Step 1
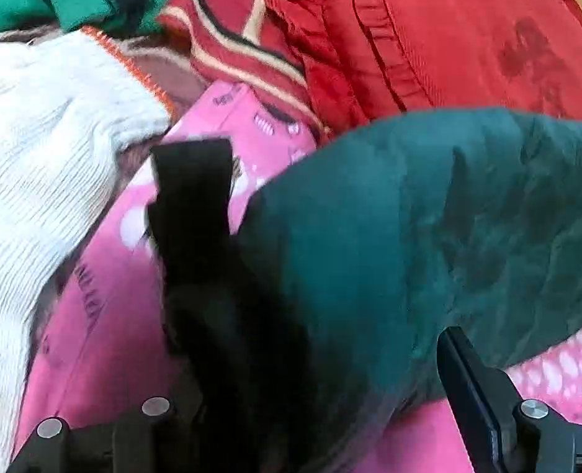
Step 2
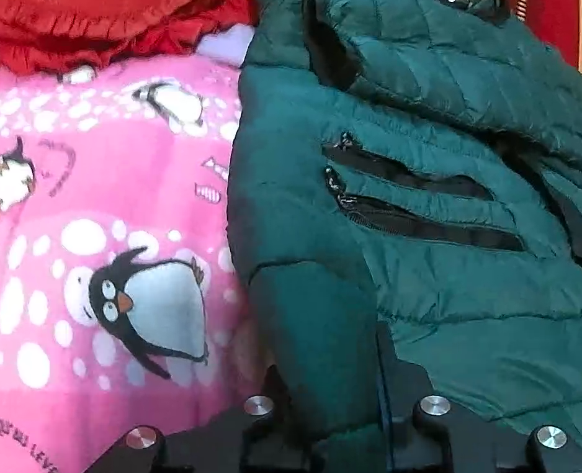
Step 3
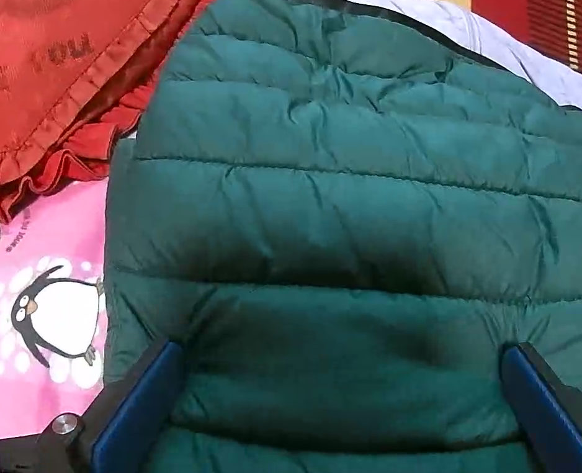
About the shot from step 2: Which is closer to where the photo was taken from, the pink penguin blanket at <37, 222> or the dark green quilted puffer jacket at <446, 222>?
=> The closer one is the pink penguin blanket.
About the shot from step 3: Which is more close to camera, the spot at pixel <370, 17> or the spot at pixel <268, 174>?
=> The spot at pixel <268, 174> is in front.
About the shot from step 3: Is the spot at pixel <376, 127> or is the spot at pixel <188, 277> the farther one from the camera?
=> The spot at pixel <376, 127> is more distant.
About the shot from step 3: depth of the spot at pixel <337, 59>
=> Depth: 177 mm.
